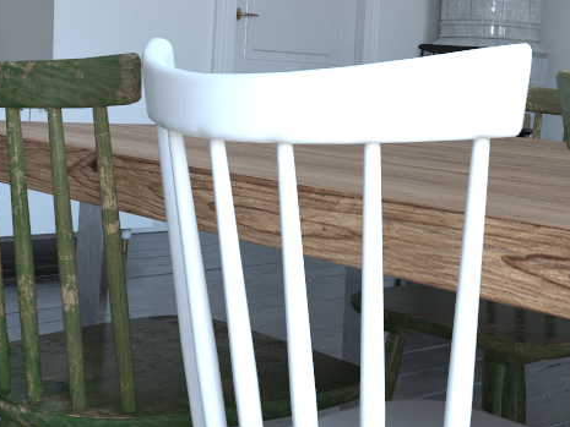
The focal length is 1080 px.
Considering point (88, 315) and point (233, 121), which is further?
point (88, 315)

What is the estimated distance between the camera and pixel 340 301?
4021mm

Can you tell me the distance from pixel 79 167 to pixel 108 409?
0.27m

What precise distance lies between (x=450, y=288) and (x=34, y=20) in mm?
4371

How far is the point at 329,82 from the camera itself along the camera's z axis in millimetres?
737

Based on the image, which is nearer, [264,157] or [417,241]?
[417,241]

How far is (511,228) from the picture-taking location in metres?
0.78

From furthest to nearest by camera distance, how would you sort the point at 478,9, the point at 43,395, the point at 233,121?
the point at 478,9 → the point at 43,395 → the point at 233,121

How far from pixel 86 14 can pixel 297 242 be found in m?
4.51

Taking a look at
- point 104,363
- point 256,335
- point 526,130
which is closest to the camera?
point 104,363

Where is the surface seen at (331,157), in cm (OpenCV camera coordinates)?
(6, -7, 136)

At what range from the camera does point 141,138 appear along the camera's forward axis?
151cm

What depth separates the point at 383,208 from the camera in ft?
2.90

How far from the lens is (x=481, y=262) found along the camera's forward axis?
0.75 metres

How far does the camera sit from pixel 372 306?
2.54 feet

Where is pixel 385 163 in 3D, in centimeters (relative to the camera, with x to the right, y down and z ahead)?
(12, -6, 131)

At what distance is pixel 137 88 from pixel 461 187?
1.10 feet

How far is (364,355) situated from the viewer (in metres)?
0.79

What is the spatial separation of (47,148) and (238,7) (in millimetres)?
4483

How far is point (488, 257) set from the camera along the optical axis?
0.80 m

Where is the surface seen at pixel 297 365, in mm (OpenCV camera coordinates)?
(10, 109, 818)

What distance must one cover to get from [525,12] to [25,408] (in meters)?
5.36

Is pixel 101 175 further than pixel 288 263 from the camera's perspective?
Yes
